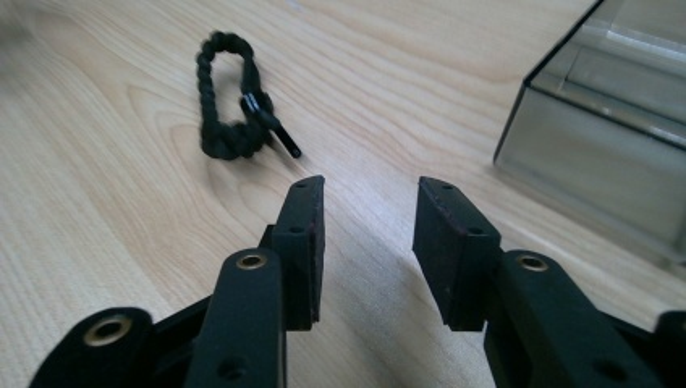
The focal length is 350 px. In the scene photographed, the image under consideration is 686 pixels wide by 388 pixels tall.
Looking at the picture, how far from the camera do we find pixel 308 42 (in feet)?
0.64

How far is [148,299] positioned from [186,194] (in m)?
0.04

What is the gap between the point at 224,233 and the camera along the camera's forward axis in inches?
5.03

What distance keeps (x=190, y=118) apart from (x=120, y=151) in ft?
0.11

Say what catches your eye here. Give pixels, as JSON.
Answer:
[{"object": "bracelet", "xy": [230, 104]}]

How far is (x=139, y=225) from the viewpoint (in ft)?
0.43

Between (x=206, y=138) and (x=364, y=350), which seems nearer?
(x=364, y=350)

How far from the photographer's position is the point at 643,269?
0.11 metres

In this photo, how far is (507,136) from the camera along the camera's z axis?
116 millimetres

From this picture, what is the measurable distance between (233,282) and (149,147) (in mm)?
120

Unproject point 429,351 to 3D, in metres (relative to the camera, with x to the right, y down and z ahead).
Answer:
(0.025, 0.045, 0.101)

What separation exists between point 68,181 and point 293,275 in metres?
0.13

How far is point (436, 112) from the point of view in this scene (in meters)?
0.16

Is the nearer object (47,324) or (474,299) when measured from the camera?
(474,299)

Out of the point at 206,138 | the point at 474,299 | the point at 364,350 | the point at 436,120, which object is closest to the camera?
the point at 474,299

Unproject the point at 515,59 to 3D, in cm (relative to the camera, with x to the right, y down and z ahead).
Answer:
(8.7, -6.8, 17.5)

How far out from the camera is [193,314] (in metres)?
0.07

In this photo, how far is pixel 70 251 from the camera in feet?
0.42
